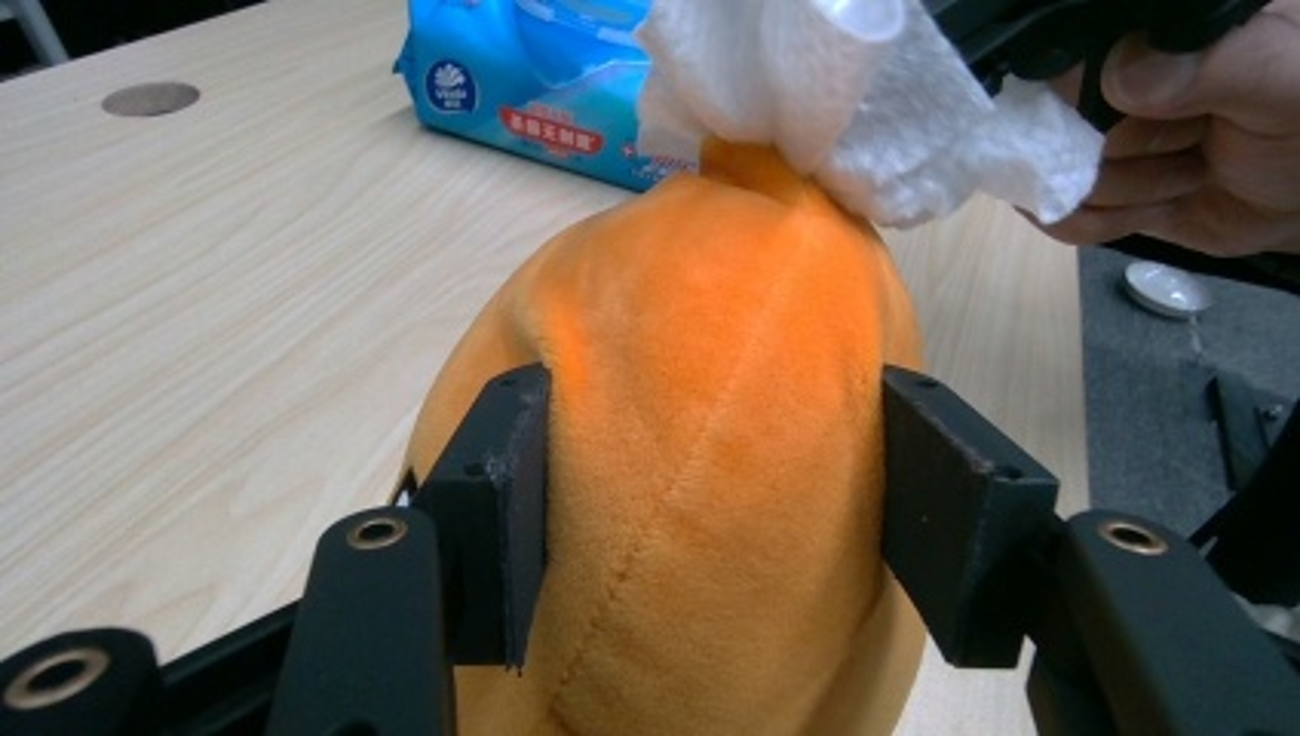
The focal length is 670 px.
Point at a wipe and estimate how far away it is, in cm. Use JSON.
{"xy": [832, 81], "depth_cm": 9.9}
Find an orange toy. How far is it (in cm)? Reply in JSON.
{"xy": [709, 308], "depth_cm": 9.0}
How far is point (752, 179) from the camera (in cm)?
11.1
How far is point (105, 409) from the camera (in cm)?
22.8
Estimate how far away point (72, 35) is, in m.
1.53
